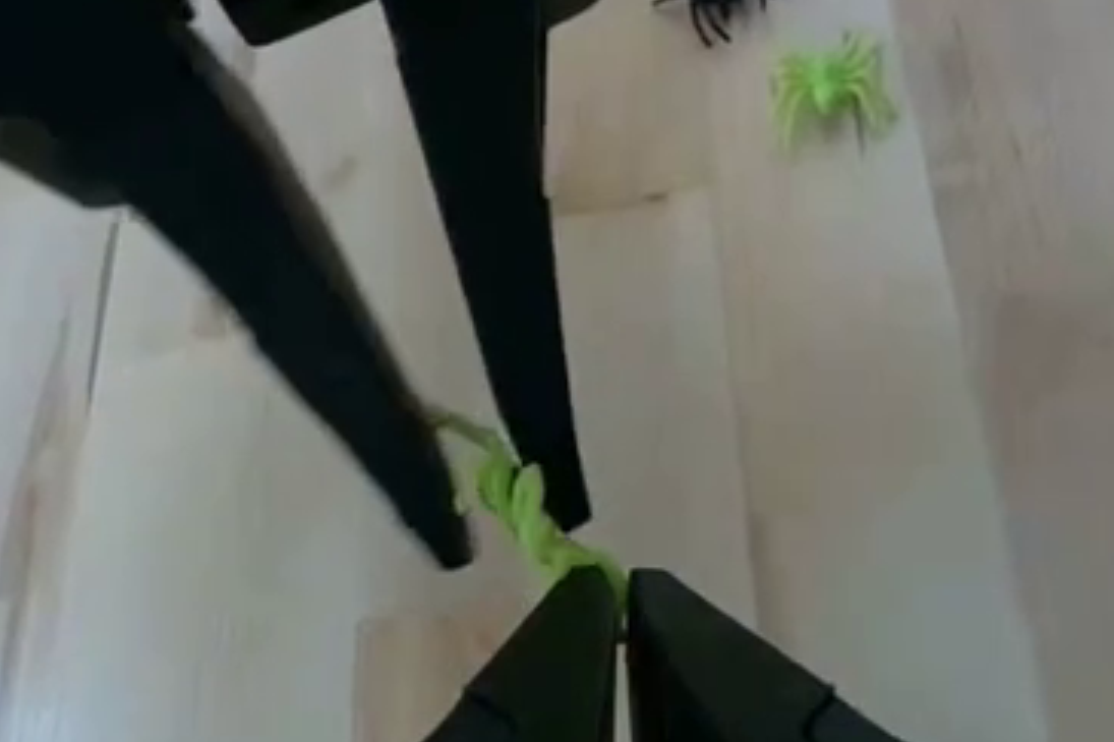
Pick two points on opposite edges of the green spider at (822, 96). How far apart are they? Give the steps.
Real size ≈ 2.4 cm
Edges: (778, 108), (884, 80)
Size in pixels = sqrt((884 - 778)^2 + (108 - 80)^2) = 110 px
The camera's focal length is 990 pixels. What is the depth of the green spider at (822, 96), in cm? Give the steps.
Depth = focal length * real size / size in pixels = 990 * 2.4 / 110 = 21.6 cm
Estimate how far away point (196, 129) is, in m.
0.10
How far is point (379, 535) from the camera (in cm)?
22.5
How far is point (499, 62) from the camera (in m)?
0.10
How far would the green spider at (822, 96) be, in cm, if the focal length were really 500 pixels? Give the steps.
Depth = focal length * real size / size in pixels = 500 * 2.4 / 110 = 10.9 cm
